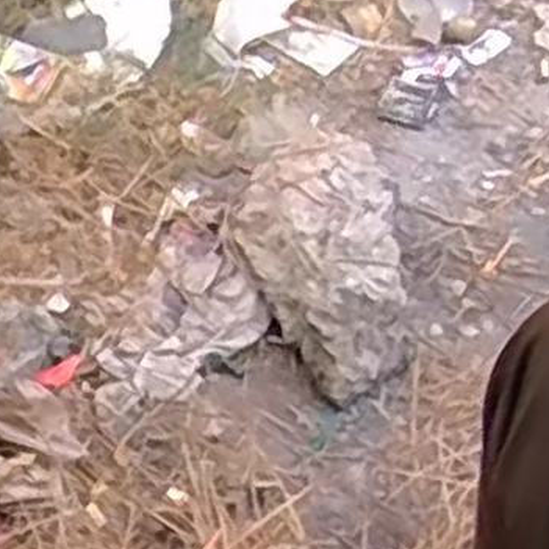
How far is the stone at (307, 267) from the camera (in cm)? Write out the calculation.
Edge pixels: (274, 148), (397, 373)
Real size ≈ 26.2 cm
Size in the image = √((397 − 274)² + (373 − 148)²) = 256 px
Focal length ≈ 1130 px
Depth = focal length × real size ÷ size in the image = 1130 × 26.2 ÷ 256 = 115.6 cm
